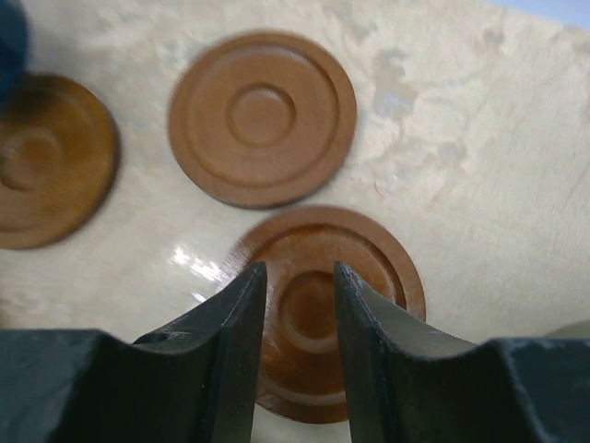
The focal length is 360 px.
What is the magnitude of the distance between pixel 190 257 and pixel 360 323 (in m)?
0.14

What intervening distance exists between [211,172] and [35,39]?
0.16m

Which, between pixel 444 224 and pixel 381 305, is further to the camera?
pixel 444 224

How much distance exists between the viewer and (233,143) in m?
0.21

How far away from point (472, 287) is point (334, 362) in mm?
84

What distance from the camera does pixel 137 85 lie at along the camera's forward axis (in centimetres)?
22.7

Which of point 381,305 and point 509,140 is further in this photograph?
point 509,140

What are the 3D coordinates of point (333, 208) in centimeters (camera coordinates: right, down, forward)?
(1.7, -1.0, 19.6)

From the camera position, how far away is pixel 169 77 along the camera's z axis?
0.23 metres

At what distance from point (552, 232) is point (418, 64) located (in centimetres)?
12.4

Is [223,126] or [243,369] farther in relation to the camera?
[223,126]

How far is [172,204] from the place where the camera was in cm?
21.1

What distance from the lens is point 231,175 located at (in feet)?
0.66

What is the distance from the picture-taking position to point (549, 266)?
7.58 inches

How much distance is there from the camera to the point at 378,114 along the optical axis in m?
0.21

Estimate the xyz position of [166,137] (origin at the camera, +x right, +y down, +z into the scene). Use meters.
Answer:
(-0.083, -0.054, 0.219)

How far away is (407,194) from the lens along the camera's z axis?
0.20 meters

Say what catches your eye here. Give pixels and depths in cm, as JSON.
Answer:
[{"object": "brown saucer", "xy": [322, 309], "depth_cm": 19.0}]
